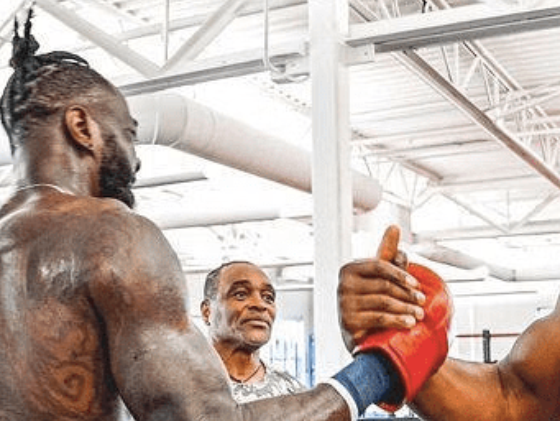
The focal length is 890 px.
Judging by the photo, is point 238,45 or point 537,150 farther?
point 537,150

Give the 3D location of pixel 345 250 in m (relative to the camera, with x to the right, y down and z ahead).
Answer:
(0.33, 0.20, 4.45)

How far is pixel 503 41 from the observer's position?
6735 mm

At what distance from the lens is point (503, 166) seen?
35.0 feet

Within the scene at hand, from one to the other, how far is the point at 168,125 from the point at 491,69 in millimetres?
3039

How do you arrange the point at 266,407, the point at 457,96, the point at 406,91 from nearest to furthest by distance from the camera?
the point at 266,407
the point at 457,96
the point at 406,91

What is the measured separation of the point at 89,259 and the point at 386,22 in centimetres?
311

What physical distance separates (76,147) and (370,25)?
9.17 feet

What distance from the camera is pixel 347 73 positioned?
4.60m

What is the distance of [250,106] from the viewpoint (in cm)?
821

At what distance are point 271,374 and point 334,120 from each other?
1.84 meters

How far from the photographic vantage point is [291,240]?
54.1 ft

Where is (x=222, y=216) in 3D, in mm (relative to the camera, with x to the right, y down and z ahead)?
(-575, 63, 9198)

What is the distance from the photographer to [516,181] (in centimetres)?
1119

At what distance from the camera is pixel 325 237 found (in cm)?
444

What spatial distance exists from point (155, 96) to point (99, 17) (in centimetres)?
121

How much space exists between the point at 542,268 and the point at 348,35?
11443 mm

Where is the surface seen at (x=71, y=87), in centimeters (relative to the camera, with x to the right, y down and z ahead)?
(-42, -25, 190)

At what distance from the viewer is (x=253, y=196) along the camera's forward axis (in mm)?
8918

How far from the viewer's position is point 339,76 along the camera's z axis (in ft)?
14.7

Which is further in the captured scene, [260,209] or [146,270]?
[260,209]

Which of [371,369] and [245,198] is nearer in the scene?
[371,369]

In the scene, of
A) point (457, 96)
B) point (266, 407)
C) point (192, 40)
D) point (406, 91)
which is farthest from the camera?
point (406, 91)
